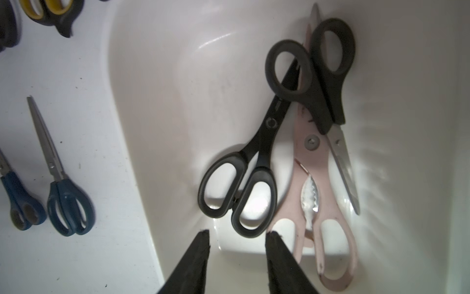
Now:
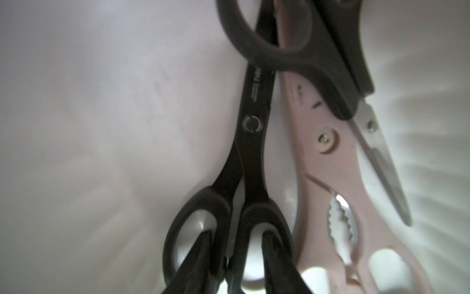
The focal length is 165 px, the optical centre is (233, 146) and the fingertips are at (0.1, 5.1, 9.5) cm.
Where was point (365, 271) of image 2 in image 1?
[317, 229]
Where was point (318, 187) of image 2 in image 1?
[300, 168]
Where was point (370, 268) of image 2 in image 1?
[322, 229]
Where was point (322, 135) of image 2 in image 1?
[310, 139]
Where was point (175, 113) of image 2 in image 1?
[229, 105]
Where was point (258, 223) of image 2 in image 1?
[259, 182]
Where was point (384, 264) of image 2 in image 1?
[334, 232]
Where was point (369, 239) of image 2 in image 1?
[324, 209]
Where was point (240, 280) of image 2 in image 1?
[239, 214]
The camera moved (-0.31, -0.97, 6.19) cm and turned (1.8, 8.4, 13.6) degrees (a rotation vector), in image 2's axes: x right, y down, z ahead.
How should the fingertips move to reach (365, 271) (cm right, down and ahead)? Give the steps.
In image 1: (317, 229)
Lens distortion: small
Corrected for the turn = (317, 229) rotated by (-1.8, -8.4, -13.6) degrees = (306, 211)
Shift in y = 211 - 271 = -60 px
Pixels from centre = 211 - 146 = 65 px
Depth = (focal length × move down - pixels from centre × move ahead) / shift = (165 × (-0.97) - 65 × 6.19) / (-60) = (-160.05 - 402.35) / (-60) = -562.4 / (-60) = 9.4 cm
Right of the camera ≈ 7.5 cm
Down from the camera ≈ 6.7 cm
From the fingertips = (right, down, depth) - fingertips = (7.5, 6.7, 9.4) - (0.1, 5.1, 9.5) = (7.4, 1.6, -0.1) cm
Is that point where the fingertips would close? no
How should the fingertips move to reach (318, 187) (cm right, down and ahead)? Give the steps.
In image 1: (300, 168)
Lens distortion: small
Corrected for the turn = (300, 168) rotated by (-1.8, -8.4, -13.6) degrees = (277, 159)
Shift in x = 277 - 318 = -41 px
Pixels from centre = 277 - 233 = 44 px
Depth = (focal length × move right - pixels from centre × move ahead) / shift = (165 × (-0.31) - 44 × 6.19) / (-41) = (-51.15 - 272.36) / (-41) = -323.51 / (-41) = 7.9 cm
Right of the camera ≈ 4.0 cm
Down from the camera ≈ 1.8 cm
From the fingertips = (right, down, depth) - fingertips = (4.0, 1.8, 7.9) - (0.1, 5.1, 9.5) = (3.9, -3.3, -1.6) cm
Is that point where the fingertips would close? no
